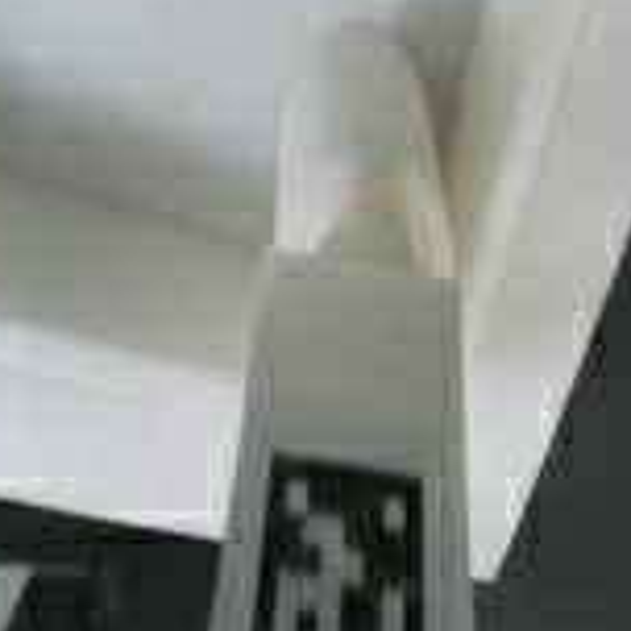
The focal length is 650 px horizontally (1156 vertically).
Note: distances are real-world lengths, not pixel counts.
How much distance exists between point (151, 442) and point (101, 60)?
44 mm

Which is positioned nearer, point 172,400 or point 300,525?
point 300,525

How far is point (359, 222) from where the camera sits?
0.358ft

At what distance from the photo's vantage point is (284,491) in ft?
0.290

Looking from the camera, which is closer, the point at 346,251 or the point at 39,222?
the point at 346,251

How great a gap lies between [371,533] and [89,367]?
65 mm

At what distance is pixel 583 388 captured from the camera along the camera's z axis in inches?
6.92

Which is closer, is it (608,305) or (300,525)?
(300,525)

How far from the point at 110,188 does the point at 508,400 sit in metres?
0.088

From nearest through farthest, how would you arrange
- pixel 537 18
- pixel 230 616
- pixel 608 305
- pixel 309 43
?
pixel 230 616 < pixel 537 18 < pixel 309 43 < pixel 608 305

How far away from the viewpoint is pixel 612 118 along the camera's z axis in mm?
109

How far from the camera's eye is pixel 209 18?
0.420 feet

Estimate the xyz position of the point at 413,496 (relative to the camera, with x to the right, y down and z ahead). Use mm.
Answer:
(13, 14, 88)

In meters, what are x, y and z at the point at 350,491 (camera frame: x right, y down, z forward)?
(0.005, 0.013, 0.088)

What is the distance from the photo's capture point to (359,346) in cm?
9.6

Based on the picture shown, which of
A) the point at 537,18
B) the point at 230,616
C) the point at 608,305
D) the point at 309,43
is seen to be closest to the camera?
the point at 230,616

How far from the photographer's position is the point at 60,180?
140 mm

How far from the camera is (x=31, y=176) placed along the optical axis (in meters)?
0.139

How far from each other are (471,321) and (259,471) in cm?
5.5

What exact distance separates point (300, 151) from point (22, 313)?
0.176ft

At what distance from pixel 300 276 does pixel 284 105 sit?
0.128 ft

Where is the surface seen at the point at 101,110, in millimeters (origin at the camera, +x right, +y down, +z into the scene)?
(-43, -24, 135)

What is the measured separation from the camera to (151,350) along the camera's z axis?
12.7 cm
